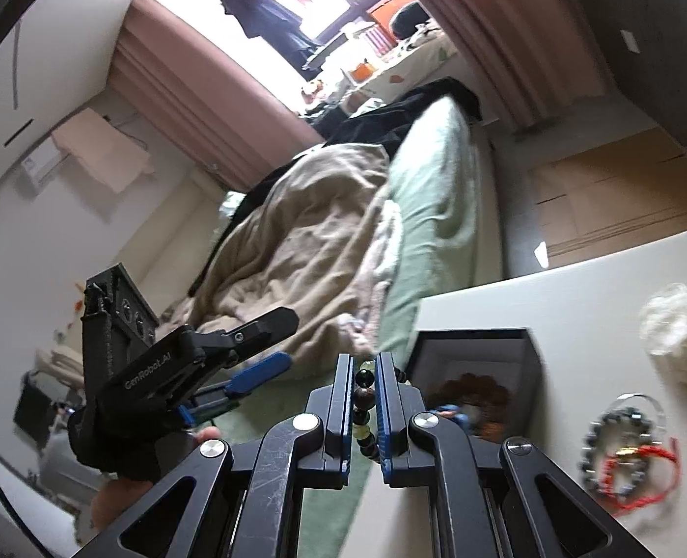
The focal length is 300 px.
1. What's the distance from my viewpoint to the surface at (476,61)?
~100 centimetres.
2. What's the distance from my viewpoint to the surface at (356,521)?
~22 centimetres.
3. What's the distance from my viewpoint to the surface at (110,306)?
~15 centimetres.
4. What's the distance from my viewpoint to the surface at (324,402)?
~9 centimetres.
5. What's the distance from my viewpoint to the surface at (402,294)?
~42 centimetres.
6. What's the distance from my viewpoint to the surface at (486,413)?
~20 centimetres.
